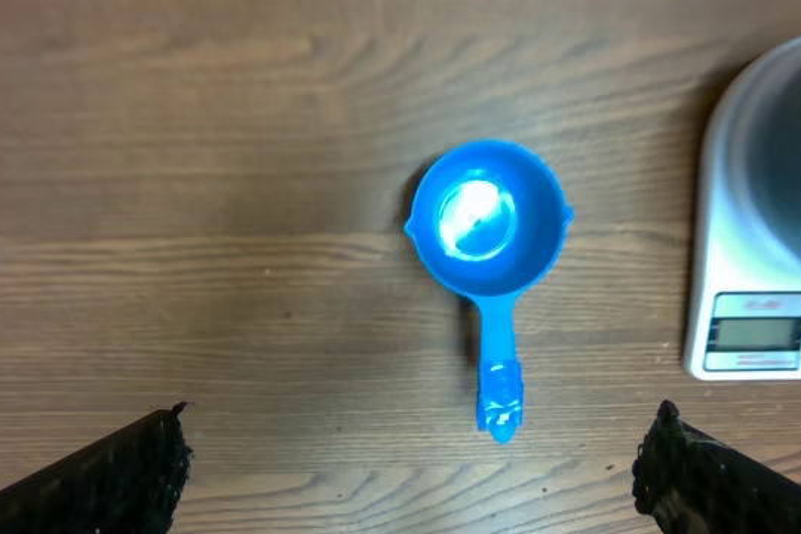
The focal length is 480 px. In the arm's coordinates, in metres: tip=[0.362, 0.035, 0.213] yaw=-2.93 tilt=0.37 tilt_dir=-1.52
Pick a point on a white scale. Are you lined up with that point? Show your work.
White scale: at (783, 327)
Spot straight below the gripper: (399, 288)
Offset right in the picture ≈ 0.252 m
Offset up in the picture ≈ -0.023 m
Picture right, in the arm's axes = (cos(yaw), sin(yaw)) = (cos(-2.93), sin(-2.93)) = (-0.978, -0.210)
Picture up, in the arm's axes = (-sin(yaw), cos(yaw)) = (0.210, -0.978)
Move = offset right * picture right + offset up * picture up = 0.252 * (-0.978, -0.210) + (-0.023) * (0.210, -0.978) = (-0.251, -0.030) m
New position = tip + move = (0.362, 0.035) + (-0.251, -0.030) = (0.111, 0.005) m
Length of the move = sqrt((-0.251)^2 + (-0.030)^2) = 0.253 m
Lined up (within 0.02 m)? 0.253 >= 0.02, so no
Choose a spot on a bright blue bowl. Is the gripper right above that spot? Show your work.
Bright blue bowl: at (490, 215)
Spot straight below the gripper: (399, 288)
Offset right in the picture ≈ 0.057 m
Offset up in the picture ≈ 0.048 m
Picture right, in the arm's axes = (cos(yaw), sin(yaw)) = (cos(-2.93), sin(-2.93)) = (-0.978, -0.210)
Picture up, in the arm's axes = (-sin(yaw), cos(yaw)) = (0.210, -0.978)
Move = offset right * picture right + offset up * picture up = 0.057 * (-0.978, -0.210) + 0.048 * (0.210, -0.978) = (-0.046, -0.059) m
New position = tip + move = (0.362, 0.035) + (-0.046, -0.059) = (0.316, -0.024) m
Length of the move = sqrt((-0.046)^2 + (-0.059)^2) = 0.075 m
Lined up (within 0.02 m)? 0.075 >= 0.02, so no
